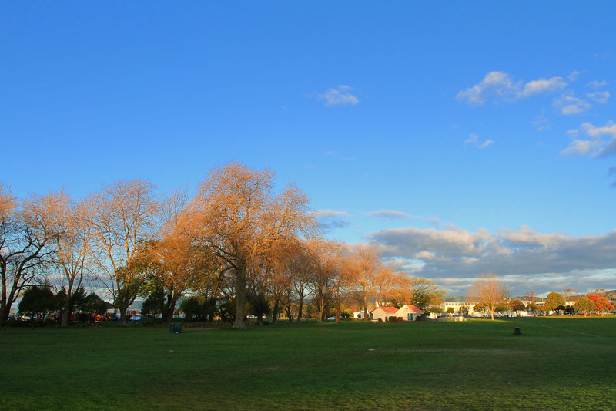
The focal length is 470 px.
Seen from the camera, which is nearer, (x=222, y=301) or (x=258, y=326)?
(x=258, y=326)

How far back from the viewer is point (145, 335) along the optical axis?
31.4 metres

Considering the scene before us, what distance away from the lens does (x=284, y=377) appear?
39.3 feet

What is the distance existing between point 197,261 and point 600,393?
108ft

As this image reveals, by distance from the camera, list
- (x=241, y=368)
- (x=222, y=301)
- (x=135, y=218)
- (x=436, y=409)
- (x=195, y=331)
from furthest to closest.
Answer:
(x=222, y=301)
(x=135, y=218)
(x=195, y=331)
(x=241, y=368)
(x=436, y=409)

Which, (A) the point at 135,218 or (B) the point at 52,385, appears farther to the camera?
(A) the point at 135,218

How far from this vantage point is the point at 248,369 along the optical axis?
13547mm

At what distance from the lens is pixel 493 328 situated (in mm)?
46781

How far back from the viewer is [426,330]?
1651 inches

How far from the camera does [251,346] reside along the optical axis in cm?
2244

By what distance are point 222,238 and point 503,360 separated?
27.6m

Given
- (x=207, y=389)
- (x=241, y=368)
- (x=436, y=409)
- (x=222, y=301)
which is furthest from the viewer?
(x=222, y=301)

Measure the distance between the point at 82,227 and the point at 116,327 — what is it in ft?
36.1

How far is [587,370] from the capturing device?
42.8 ft

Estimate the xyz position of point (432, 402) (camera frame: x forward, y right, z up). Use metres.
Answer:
(8.55, 2.27, -3.60)

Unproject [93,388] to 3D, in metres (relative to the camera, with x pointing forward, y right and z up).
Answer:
(9.95, -4.56, -3.88)

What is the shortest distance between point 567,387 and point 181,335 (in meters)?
28.2

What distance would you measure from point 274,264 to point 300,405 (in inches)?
1186

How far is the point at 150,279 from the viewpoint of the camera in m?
54.1

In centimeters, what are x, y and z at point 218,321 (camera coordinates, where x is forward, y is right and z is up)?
(6003, -1152, -1493)

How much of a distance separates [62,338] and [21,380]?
18611 mm

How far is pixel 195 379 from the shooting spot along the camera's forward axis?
11.5 m

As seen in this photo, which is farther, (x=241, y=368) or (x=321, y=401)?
(x=241, y=368)
